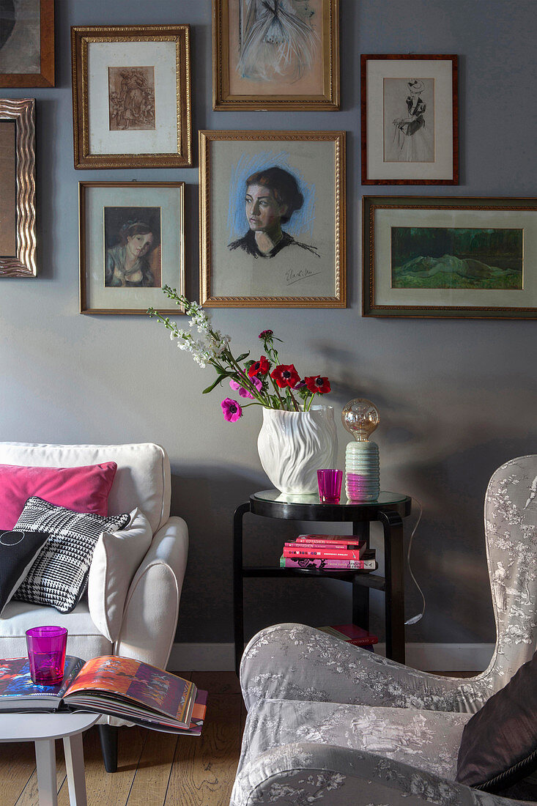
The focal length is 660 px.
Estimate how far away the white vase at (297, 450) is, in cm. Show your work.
Endpoints: (313, 405), (313, 494)
Real span ≈ 30.3 cm
Span in pixels = 494 - 405 = 89 px
Depth = focal length · real span / span in pixels = 660 · 30.3 / 89 = 224.7 cm
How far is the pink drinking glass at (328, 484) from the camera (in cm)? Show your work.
Endpoints: (329, 469), (329, 504)
Real span ≈ 11.3 cm
Span in pixels = 504 - 469 = 35 px
Depth = focal length · real span / span in pixels = 660 · 11.3 / 35 = 213.1 cm
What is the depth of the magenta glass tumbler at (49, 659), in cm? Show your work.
Endpoints: (47, 625), (47, 685)
Real span ≈ 10.5 cm
Span in pixels = 685 - 625 = 60 px
Depth = focal length · real span / span in pixels = 660 · 10.5 / 60 = 115.5 cm
